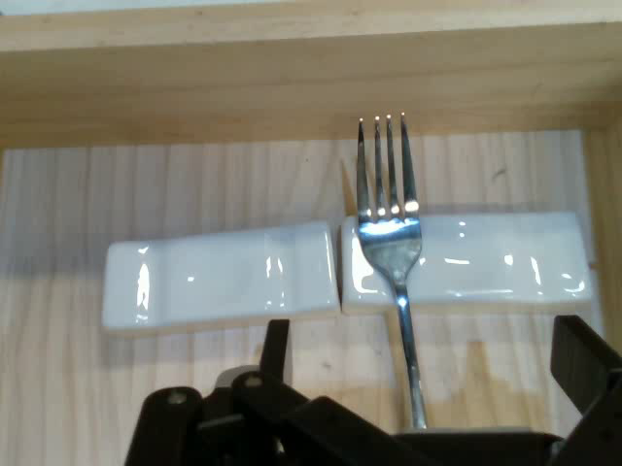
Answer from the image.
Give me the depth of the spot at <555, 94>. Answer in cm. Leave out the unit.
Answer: 25.2
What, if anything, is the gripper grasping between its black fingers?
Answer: The gripper is not grasping anything, as its fingers are spread apart.
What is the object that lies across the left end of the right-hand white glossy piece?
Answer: The object is a silver metal fork.
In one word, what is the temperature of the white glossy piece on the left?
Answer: Indeterminable
